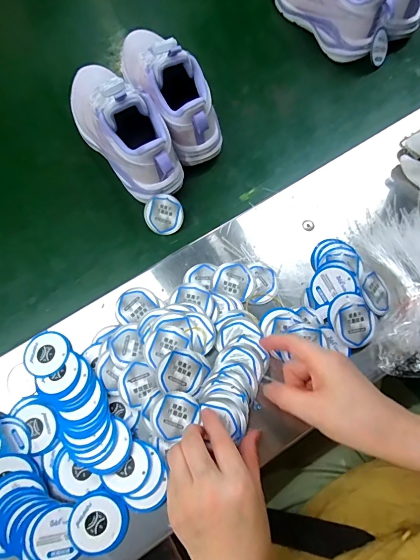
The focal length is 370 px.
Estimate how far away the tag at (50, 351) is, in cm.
38.5
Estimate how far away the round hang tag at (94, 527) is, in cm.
33.7
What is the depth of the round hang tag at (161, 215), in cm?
45.4
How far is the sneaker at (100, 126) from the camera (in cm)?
44.3
